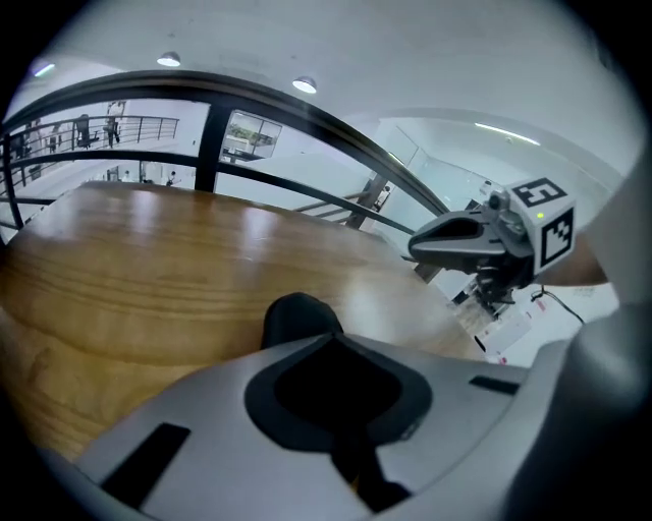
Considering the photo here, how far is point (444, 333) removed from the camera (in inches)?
10.61

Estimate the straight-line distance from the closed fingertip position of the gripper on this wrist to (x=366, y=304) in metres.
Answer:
0.15

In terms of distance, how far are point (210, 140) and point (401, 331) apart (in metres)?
0.61

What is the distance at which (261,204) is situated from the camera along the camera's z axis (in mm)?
366

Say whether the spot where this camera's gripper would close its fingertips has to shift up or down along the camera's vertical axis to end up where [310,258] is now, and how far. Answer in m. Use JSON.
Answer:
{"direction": "up", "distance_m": 0.056}

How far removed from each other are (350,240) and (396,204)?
3687 millimetres

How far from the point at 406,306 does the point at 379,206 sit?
135.25 inches

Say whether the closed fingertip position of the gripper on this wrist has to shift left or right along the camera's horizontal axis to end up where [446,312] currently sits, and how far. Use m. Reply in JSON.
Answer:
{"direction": "right", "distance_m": 0.318}

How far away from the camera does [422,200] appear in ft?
2.11

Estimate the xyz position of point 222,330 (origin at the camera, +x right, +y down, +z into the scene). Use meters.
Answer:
(-0.101, 0.068, 0.124)

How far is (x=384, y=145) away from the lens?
8.771ft

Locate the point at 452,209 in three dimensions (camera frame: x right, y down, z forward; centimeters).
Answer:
(269.2, -109.9, 267.4)

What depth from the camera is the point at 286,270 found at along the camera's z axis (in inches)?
8.97

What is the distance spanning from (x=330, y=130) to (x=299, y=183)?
0.608 ft

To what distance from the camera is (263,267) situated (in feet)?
0.69

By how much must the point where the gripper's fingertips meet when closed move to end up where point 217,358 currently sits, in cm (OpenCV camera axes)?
(-10.3, 3.3, -0.6)

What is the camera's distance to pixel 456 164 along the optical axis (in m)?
2.40

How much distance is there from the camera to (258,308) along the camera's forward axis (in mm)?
160

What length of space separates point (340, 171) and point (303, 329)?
2211 millimetres

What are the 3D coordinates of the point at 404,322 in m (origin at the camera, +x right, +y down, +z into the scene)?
(0.139, 0.111, 0.248)

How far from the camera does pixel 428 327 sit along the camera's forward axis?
0.26 meters

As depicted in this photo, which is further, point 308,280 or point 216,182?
point 216,182

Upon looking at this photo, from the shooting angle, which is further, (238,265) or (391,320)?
(391,320)

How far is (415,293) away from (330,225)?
0.972ft

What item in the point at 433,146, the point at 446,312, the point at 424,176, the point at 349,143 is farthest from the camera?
the point at 424,176

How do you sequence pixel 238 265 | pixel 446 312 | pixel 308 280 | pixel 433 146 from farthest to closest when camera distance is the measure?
pixel 433 146, pixel 446 312, pixel 308 280, pixel 238 265

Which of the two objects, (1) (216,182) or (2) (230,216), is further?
(1) (216,182)
